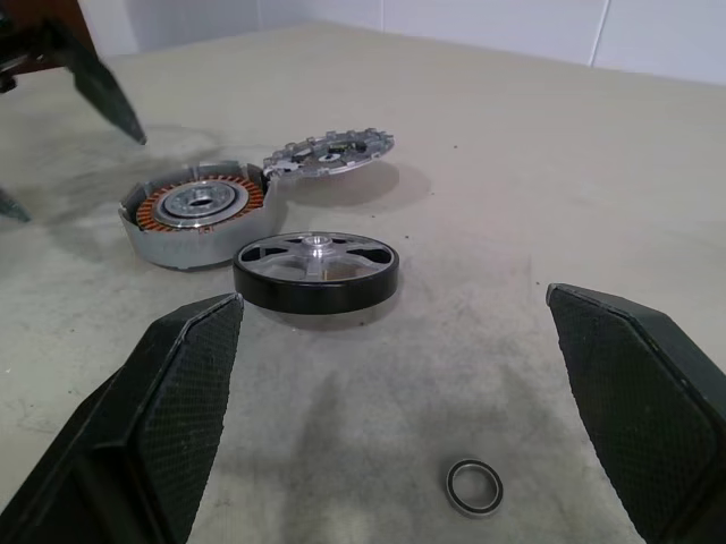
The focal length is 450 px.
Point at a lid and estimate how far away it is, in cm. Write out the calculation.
Position in the image: (338, 152)
Endpoints: (263, 166), (393, 140)
Span in the image = √((393 − 263)² + (166 − 140)²) = 133 px
Physical span ≈ 9.0 cm
Distance = focal length × physical span / span in the image = 450 × 9.0 / 133 = 30.5 cm
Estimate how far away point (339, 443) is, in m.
0.173
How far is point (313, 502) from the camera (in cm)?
15.6
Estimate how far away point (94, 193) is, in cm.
35.0
